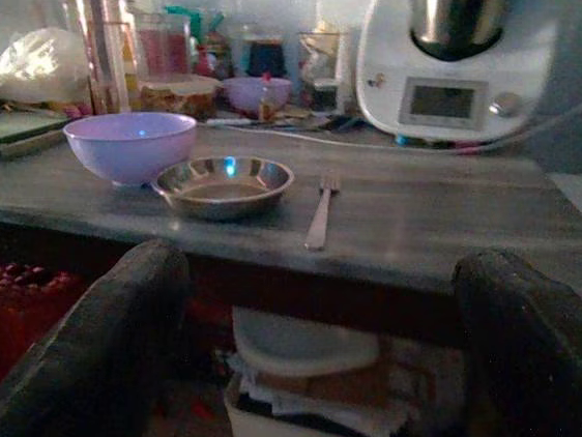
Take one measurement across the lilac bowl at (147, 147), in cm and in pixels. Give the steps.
Actual size ≈ 12.0 cm
Edge pixels: (74, 152), (193, 145)
Size in the image = √((193 − 74)² + (152 − 145)²) = 119 px
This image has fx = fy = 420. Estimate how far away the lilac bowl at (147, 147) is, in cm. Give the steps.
Depth = focal length × actual size / size in the image = 420 × 12.0 / 119 = 42.4 cm
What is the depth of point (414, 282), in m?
0.318
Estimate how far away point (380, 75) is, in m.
0.674
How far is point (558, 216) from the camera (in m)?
0.412
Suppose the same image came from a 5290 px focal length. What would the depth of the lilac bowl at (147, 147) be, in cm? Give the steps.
Depth = focal length × actual size / size in the image = 5290 × 12.0 / 119 = 533.4 cm
